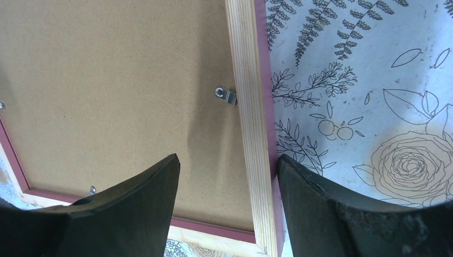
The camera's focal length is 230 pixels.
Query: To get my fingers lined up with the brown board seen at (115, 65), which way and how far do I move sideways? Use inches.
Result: Probably 3.4 inches left.
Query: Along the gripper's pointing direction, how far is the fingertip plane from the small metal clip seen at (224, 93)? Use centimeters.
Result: 3.2 centimeters from the fingertips.
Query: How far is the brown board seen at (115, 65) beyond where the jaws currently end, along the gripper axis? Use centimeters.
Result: 7.0 centimeters along the approach axis.
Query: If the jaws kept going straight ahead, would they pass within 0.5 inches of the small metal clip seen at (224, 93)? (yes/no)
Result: no
